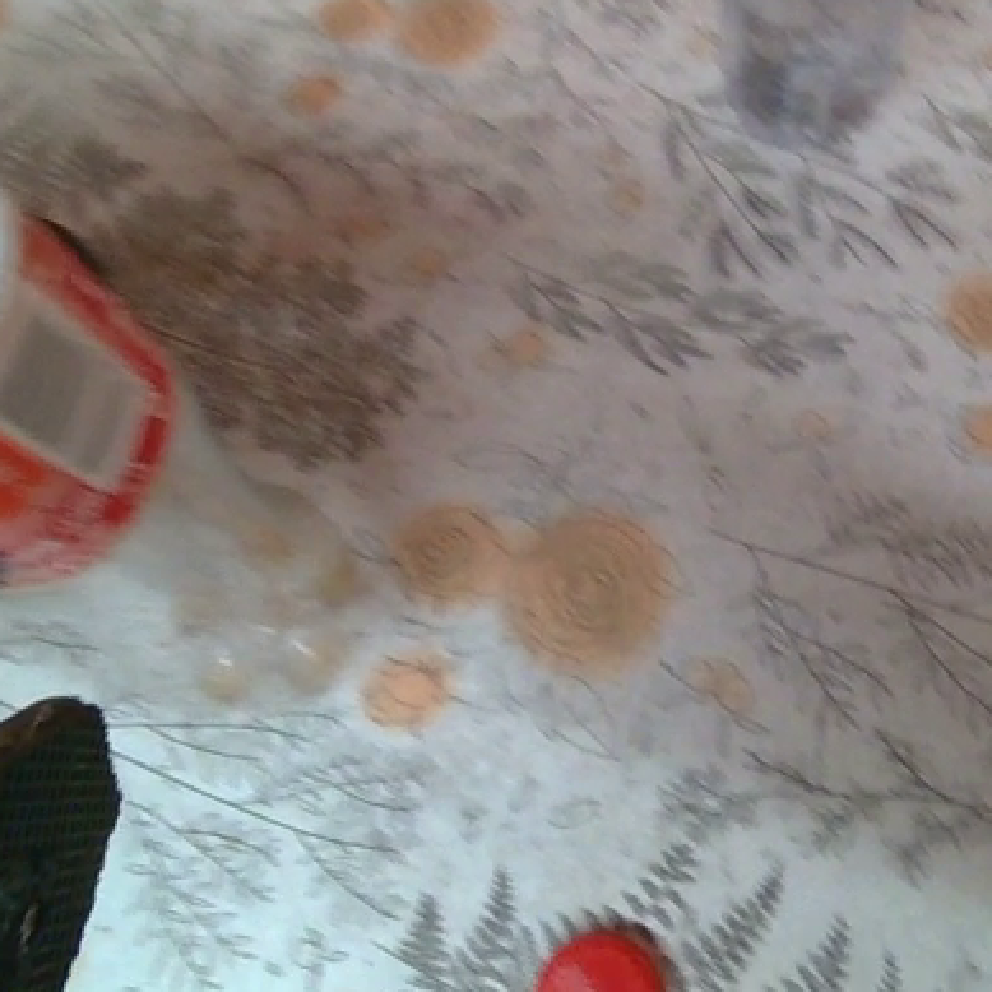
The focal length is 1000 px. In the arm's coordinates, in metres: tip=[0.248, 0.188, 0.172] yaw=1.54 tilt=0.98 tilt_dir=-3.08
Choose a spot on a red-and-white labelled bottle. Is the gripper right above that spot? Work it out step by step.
Red-and-white labelled bottle: at (49, 409)
Spot straight below the gripper: (676, 859)
Error right in the picture ≈ -0.079 m
Error up in the picture ≈ 0.051 m
Picture right, in the arm's axes = (cos(yaw), sin(yaw)) = (cos(1.54), sin(1.54)) = (0.031, 1.000)
Picture up, in the arm's axes = (-sin(yaw), cos(yaw)) = (-1.000, 0.031)
Move = error right · picture right + error up · picture up = -0.079 · (0.031, 1.000) + 0.051 · (-1.000, 0.031) = (-0.053, -0.077) m
Target = tip + move = (0.248, 0.188) + (-0.053, -0.077) = (0.195, 0.111) m
Distance to move = √((-0.053)² + (-0.077)²) = 0.093 m
Lined up (within 0.02 m)? 0.093 ≥ 0.02, so no
